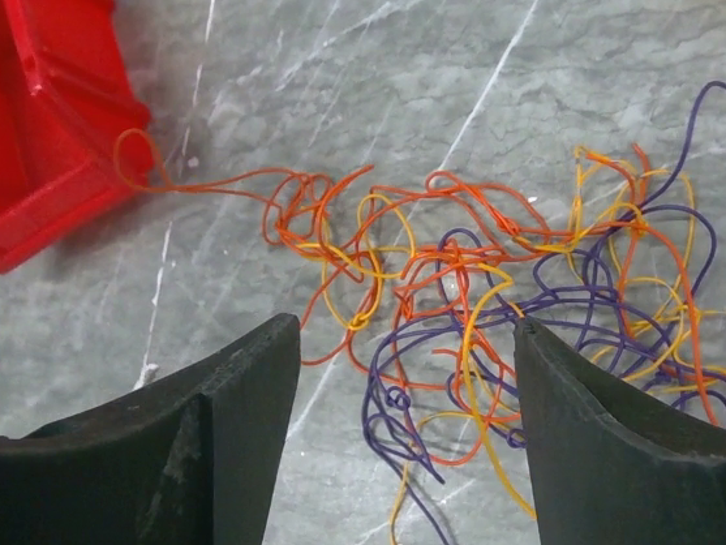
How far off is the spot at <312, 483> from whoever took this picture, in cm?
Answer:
29.6 cm
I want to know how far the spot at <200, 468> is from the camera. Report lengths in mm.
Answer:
86 mm
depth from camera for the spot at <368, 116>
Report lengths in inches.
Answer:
11.9 in
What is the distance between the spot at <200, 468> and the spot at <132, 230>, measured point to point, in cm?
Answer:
30.4 cm
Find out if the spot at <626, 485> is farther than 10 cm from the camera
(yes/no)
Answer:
no
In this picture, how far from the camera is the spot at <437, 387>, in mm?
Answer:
273 mm
